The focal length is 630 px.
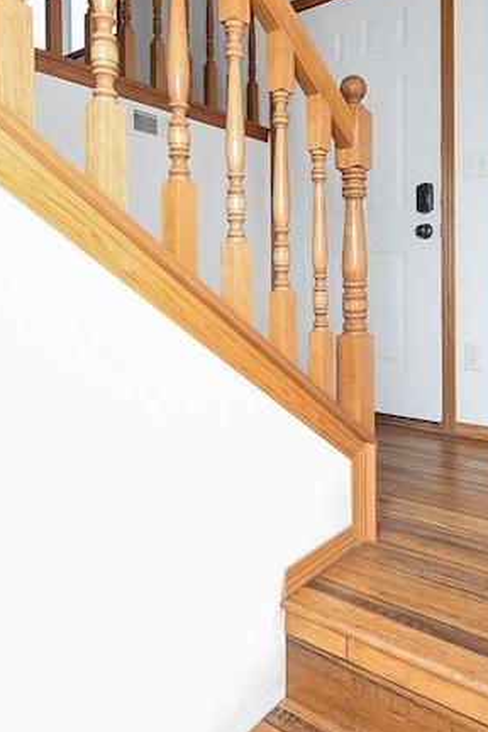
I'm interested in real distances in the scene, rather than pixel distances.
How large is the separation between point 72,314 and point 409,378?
6.07 feet

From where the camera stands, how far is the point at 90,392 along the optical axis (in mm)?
981

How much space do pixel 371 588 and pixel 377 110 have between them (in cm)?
194

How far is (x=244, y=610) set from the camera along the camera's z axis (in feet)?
4.01

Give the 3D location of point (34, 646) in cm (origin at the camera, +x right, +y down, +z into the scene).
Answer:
(-27, 37, 97)

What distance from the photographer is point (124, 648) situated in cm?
107

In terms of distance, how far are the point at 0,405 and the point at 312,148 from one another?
2.75ft

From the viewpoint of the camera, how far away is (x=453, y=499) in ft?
5.61

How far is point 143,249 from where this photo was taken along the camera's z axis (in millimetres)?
1013

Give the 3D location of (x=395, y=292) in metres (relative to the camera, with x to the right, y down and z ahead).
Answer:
(0.64, -0.32, 2.52)

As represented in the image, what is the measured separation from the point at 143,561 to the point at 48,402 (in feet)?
1.02

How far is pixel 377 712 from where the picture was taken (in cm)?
113

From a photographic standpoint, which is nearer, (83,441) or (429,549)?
(83,441)

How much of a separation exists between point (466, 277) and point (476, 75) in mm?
769

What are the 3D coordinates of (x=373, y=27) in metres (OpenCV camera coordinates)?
(0.54, -1.43, 2.41)

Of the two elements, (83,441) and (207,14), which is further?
(207,14)

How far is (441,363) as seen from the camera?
2.41 meters

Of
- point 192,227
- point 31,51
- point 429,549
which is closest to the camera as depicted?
point 31,51

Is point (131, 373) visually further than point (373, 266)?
No

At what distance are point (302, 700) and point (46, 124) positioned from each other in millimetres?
1770

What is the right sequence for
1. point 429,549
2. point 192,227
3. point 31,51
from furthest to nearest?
point 429,549 > point 192,227 > point 31,51

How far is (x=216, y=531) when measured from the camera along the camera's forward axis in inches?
46.0

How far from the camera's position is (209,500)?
1.16 metres
